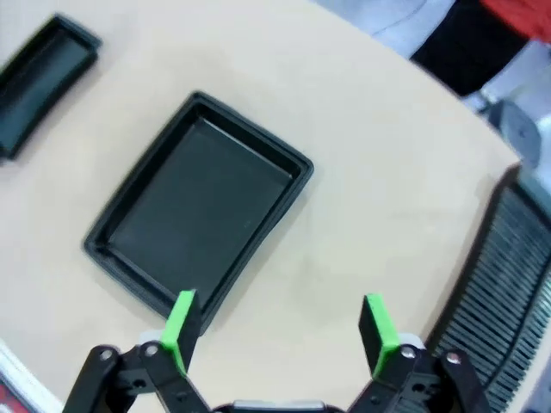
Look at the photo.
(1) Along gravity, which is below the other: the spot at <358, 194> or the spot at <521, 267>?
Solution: The spot at <358, 194>.
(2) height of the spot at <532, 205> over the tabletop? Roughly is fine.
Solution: 4 cm.
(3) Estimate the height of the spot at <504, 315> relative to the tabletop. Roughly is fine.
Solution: 2 cm.
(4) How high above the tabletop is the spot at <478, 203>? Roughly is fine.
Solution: 0 cm.
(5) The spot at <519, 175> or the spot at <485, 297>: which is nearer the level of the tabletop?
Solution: The spot at <485, 297>.
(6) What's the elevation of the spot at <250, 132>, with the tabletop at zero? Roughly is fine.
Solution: 3 cm.
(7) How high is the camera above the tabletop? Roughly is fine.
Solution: 29 cm.
